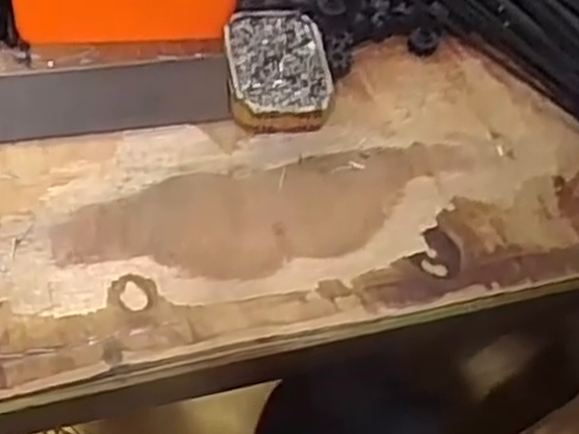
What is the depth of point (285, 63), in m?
0.49
